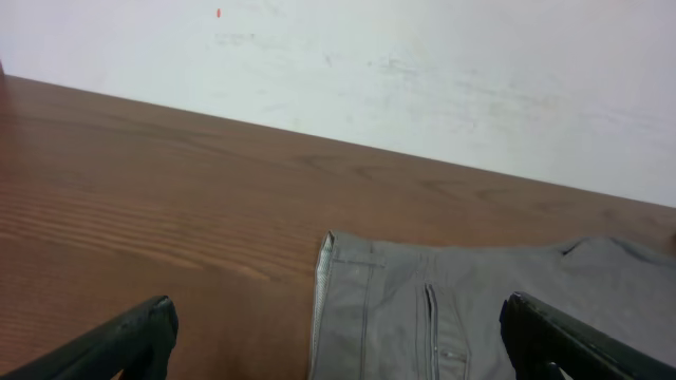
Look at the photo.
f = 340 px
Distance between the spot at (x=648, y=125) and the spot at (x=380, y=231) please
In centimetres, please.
53.6 centimetres
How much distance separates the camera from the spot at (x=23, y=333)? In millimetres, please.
227 millimetres
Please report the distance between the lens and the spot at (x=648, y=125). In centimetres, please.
58.3 centimetres
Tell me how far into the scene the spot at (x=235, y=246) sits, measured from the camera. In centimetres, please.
33.7 centimetres
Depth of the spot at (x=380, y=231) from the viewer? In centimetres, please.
40.7 centimetres
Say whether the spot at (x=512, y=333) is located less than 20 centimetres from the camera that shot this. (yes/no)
yes
